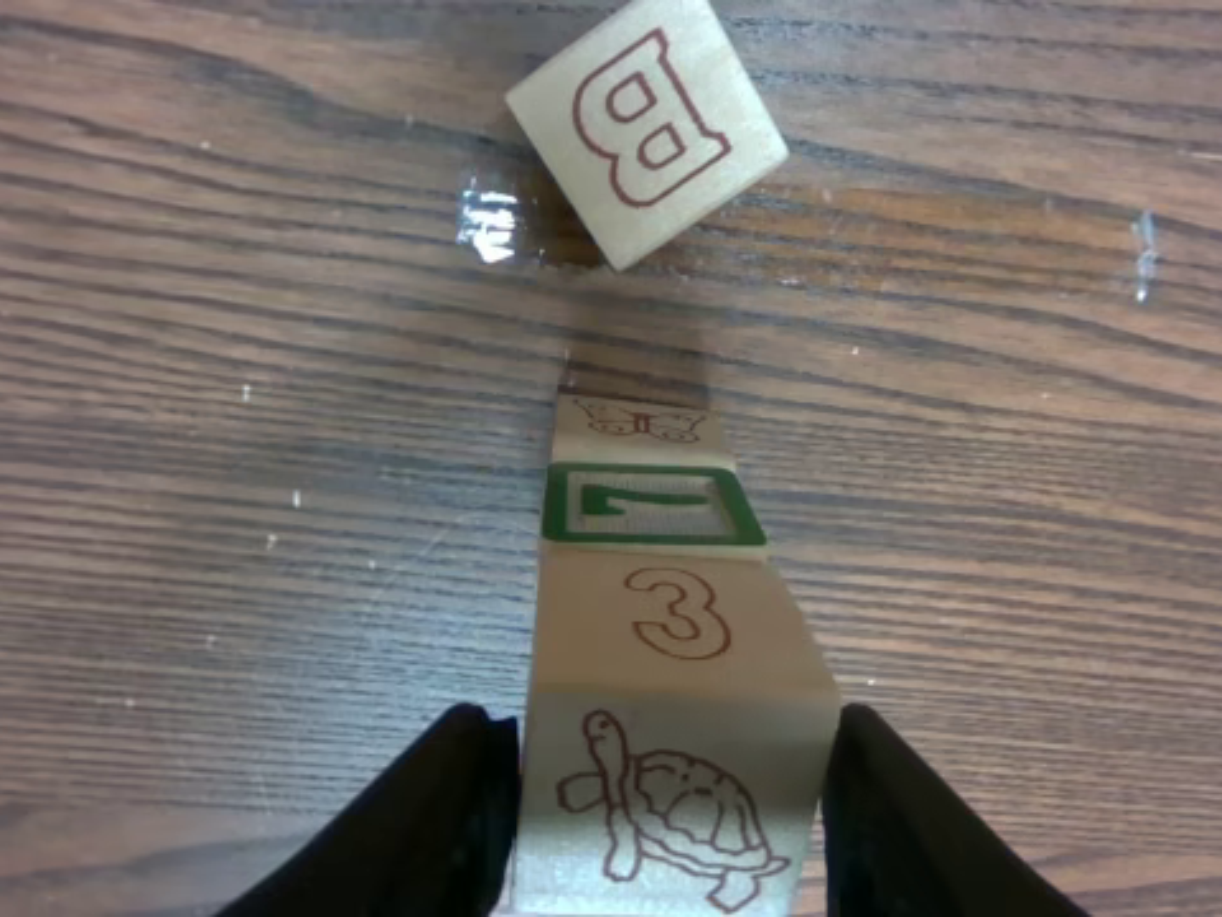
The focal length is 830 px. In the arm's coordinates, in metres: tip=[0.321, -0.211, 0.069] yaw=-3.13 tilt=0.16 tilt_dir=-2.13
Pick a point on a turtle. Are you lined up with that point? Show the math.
Turtle: pixel (681, 811)
Where the gripper would land: (633, 752)
Error right in the picture ≈ 0.004 m
Error up in the picture ≈ 0.004 m
Picture right, in the arm's axes = (cos(yaw), sin(yaw)) = (cos(-3.13), sin(-3.13)) = (-1.000, -0.012)
Picture up, in the arm's axes = (-sin(yaw), cos(yaw)) = (0.012, -1.000)
Move = error right × picture right + error up × picture up = 0.004 × (-1.000, -0.012) + 0.004 × (0.012, -1.000) = (-0.004, -0.004) m
Target = tip + move = (0.321, -0.211) + (-0.004, -0.004) = (0.317, -0.215) m
Distance to move = √((-0.004)² + (-0.004)²) = 0.006 m
Lined up (within 0.02 m)? 0.006 < 0.02, so yes
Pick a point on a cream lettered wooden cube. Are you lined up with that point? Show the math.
Cream lettered wooden cube: pixel (642, 113)
Where the gripper would land: (633, 752)
Error right in the picture ≈ 0.005 m
Error up in the picture ≈ 0.072 m
Picture right, in the arm's axes = (cos(yaw), sin(yaw)) = (cos(-3.13), sin(-3.13)) = (-1.000, -0.012)
Picture up, in the arm's axes = (-sin(yaw), cos(yaw)) = (0.012, -1.000)
Move = error right × picture right + error up × picture up = 0.005 × (-1.000, -0.012) + 0.072 × (0.012, -1.000) = (-0.004, -0.072) m
Target = tip + move = (0.321, -0.211) + (-0.004, -0.072) = (0.317, -0.283) m
Distance to move = √((-0.004)² + (-0.072)²) = 0.072 m
Lined up (within 0.02 m)? 0.072 ≥ 0.02, so no
